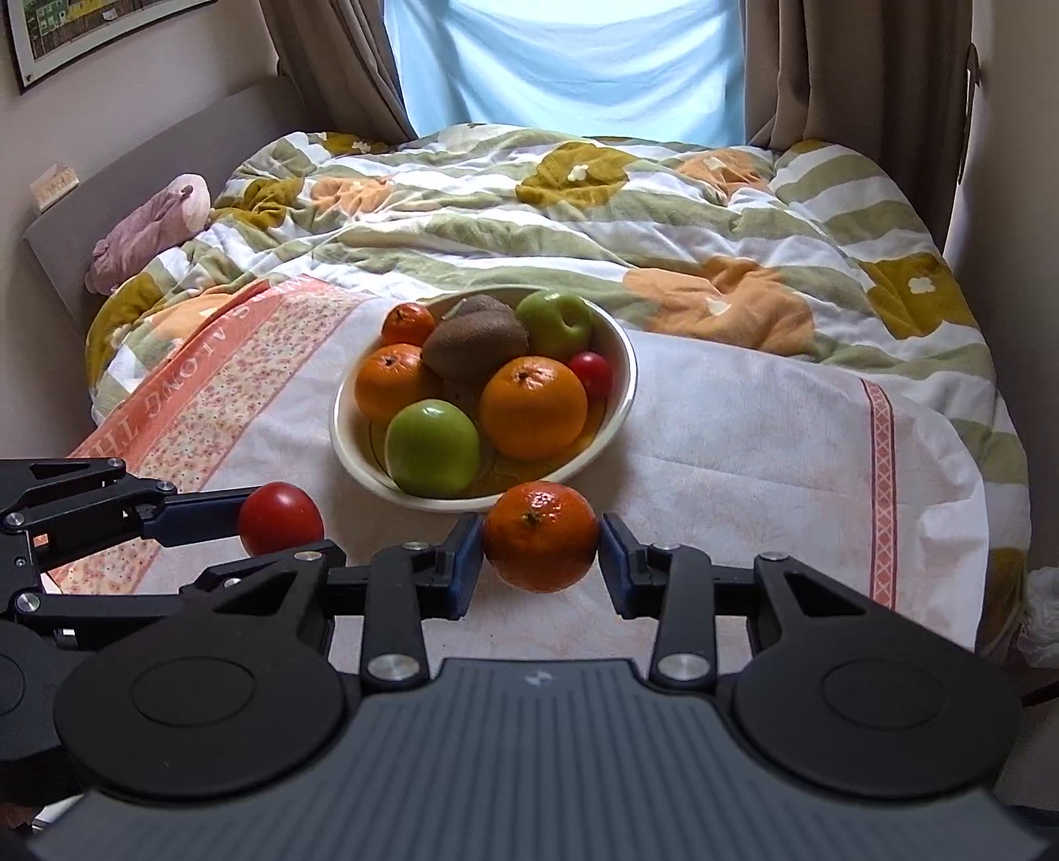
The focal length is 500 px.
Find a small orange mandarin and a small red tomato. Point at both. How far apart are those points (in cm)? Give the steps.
Small orange mandarin: pixel (540, 535), depth ≈ 12.7 cm
Small red tomato: pixel (591, 373), depth ≈ 29.8 cm
Offset across the image ≈ 6.3 cm
Depth offset = 29.8 − 12.7 = 17.1 cm
Distance = √(offset across the image² + depth offset²) = √(6.3² + 17.1²) = 18.2 cm
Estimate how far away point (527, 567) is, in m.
0.127
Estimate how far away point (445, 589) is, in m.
0.091
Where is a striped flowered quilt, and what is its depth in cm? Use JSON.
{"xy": [596, 219], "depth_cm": 82.3}
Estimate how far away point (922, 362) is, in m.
0.491
